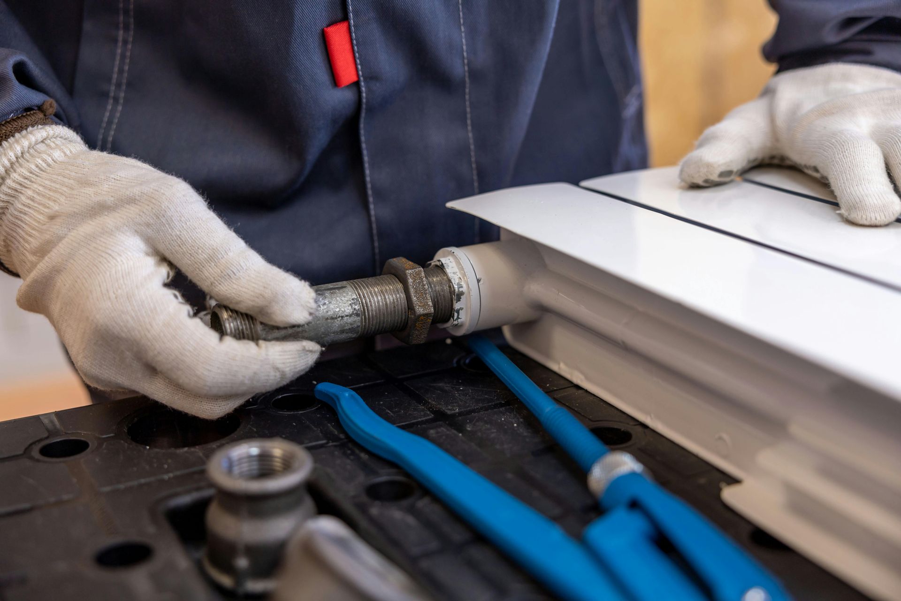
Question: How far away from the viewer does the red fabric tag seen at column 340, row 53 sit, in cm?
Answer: 46.9

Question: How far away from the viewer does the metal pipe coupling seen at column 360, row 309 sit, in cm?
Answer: 43.1

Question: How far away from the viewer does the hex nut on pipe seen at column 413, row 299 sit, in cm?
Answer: 43.8

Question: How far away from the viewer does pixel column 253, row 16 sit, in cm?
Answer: 46.0

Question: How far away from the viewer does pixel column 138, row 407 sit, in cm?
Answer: 42.9

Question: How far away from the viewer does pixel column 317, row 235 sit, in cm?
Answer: 50.7

